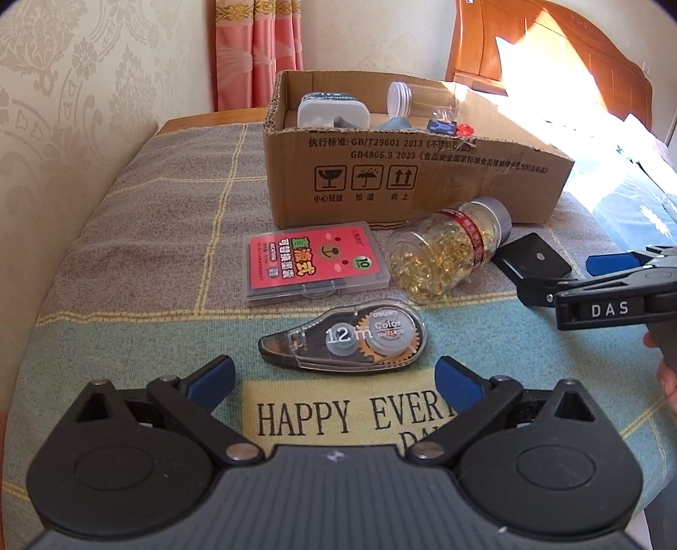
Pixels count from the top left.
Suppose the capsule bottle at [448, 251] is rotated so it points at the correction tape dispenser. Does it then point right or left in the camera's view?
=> left
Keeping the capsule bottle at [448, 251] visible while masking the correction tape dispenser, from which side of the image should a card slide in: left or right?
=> left
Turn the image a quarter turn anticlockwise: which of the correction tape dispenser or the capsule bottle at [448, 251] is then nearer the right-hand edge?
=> the correction tape dispenser
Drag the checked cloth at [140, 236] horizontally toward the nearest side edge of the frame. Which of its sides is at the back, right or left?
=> right
